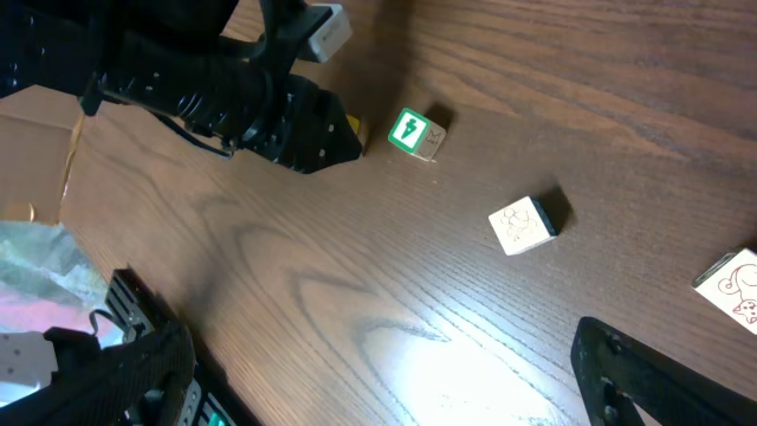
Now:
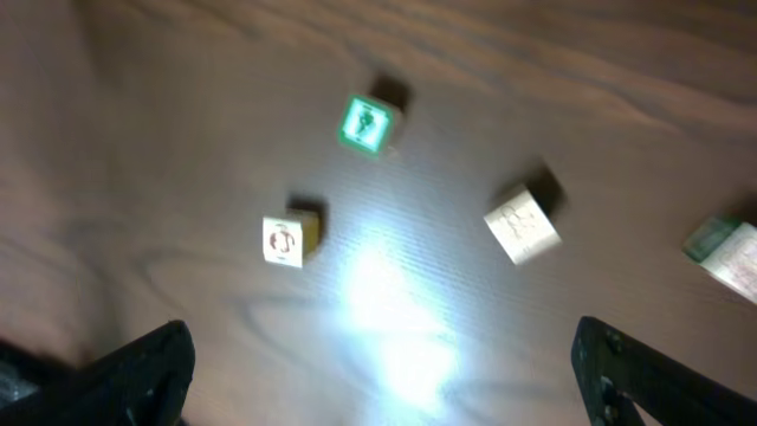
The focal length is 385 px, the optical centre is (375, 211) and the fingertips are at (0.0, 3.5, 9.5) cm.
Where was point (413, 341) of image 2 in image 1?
[416, 333]
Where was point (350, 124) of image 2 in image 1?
[398, 130]
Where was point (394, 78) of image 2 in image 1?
[444, 104]
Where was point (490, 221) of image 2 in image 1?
[493, 220]
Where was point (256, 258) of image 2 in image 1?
[316, 239]
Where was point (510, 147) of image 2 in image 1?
[527, 163]
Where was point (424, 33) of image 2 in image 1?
[471, 72]
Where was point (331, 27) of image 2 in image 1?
[408, 67]
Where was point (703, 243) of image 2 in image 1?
[707, 271]
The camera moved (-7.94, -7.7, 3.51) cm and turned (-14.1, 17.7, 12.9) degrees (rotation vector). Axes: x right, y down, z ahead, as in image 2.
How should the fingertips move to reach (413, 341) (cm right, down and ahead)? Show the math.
In image 1: (416, 333)
Lens distortion: small
Without the rotation = (416, 333) rotated by (14.1, -17.7, -12.9) degrees = (312, 237)
Parallax in y = 237 − 341 = -104 px
Pixels from centre = 237 − 211 = 26 px
Depth = (focal length × move down − pixels from centre × move ahead) ÷ parallax = (385 × (-7.7) − 26 × 3.51) ÷ (-104) = (-2964.5 − 91.26) ÷ (-104) = -3055.76 ÷ (-104) = 29.4 cm
Right of the camera = (x − centre x) × depth ÷ focal length = (413 − 375) × 29.4 ÷ 385 = 2.9 cm
Down from the camera = (y − centre y) × depth ÷ focal length = (341 − 211) × 29.4 ÷ 385 = 9.9 cm
Offset = (right, down, depth) − fingertips = (2.9, 9.9, 29.4) − (0.0, 3.5, 9.5) = (2.9, 6.4, 19.9) cm
Between the fingers? no
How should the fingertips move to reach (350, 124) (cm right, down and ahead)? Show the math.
In image 1: (398, 130)
Lens distortion: small
Without the rotation = (398, 130) rotated by (14.1, -17.7, -12.9) degrees = (241, 29)
Parallax in x = 241 − 350 = -109 px
Pixels from centre = 241 − 375 = -134 px
Depth = (focal length × move right − pixels from centre × move ahead) ÷ parallax = (385 × (-7.94) − (-134) × 3.51) ÷ (-109) = (-3056.9 − (-470.34)) ÷ (-109) = -2586.56 ÷ (-109) = 23.7 cm
Right of the camera = (x − centre x) × depth ÷ focal length = (350 − 375) × 23.7 ÷ 385 = -1.5 cm
Down from the camera = (y − centre y) × depth ÷ focal length = (124 − 211) × 23.7 ÷ 385 = -5.4 cm
Offset = (right, down, depth) − fingertips = (-1.5, -5.4, 23.7) − (0.0, 3.5, 9.5) = (-1.5, -8.9, 14.2) cm
Between the fingers? no
